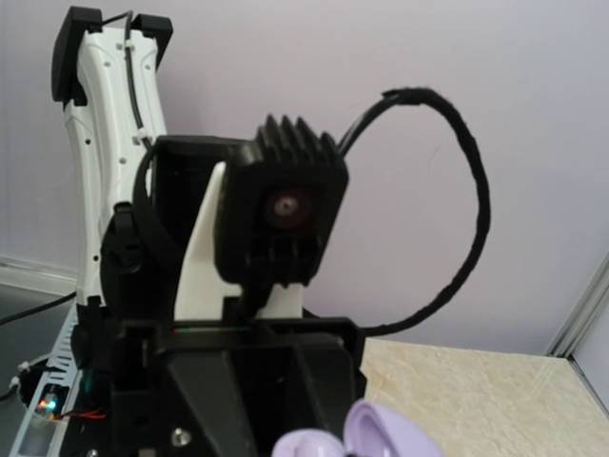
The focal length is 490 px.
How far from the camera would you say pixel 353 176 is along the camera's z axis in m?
0.659

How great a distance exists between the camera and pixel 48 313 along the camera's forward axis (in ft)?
1.968

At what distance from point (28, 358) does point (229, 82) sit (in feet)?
1.363

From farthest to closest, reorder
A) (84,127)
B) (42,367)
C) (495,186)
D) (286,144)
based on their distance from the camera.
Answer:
(495,186) > (42,367) > (84,127) > (286,144)

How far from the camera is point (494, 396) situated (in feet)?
2.248

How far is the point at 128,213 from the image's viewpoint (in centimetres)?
29.9

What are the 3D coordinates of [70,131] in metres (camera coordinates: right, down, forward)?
(-0.216, -0.092, 0.429)

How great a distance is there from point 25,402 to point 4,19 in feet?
1.464

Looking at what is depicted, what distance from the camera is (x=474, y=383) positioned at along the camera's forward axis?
0.702 meters

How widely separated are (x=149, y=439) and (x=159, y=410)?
0.74 inches

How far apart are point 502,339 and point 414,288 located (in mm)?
242

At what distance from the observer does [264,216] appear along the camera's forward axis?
0.139 metres

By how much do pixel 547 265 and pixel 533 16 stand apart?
0.417 m

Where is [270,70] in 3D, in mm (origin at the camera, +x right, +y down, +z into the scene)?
(-35, -193, 577)

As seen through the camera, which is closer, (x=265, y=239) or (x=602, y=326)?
(x=265, y=239)

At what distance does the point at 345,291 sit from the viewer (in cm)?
75.8

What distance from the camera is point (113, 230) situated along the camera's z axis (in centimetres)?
29.9

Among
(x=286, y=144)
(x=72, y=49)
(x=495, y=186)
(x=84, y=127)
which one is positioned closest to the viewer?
(x=286, y=144)

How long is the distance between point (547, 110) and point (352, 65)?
0.293 meters

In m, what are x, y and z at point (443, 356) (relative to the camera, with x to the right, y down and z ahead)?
(0.230, 0.203, 0.743)

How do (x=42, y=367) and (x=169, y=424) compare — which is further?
(x=42, y=367)

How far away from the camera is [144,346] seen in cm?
16.5
